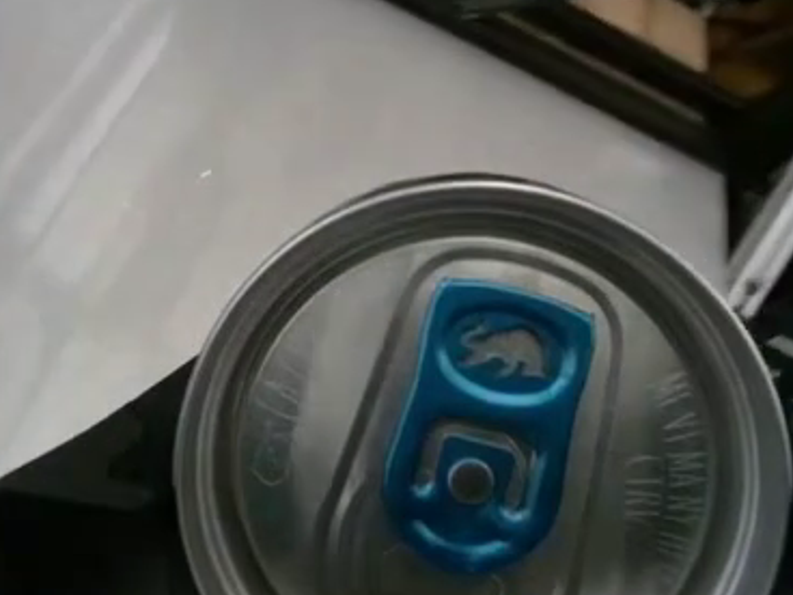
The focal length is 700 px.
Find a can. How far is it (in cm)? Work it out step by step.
Pixel: (481, 430)
Opposite edges: (188, 390), (772, 390)
Apparent span = 772 - 188 = 584 px
Real span ~ 5.7 cm
Distance = focal length * real span / apparent span = 700 * 5.7 / 584 = 6.8 cm
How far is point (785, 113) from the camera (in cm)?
42.7
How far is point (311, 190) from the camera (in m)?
0.354
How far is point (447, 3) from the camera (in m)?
0.440
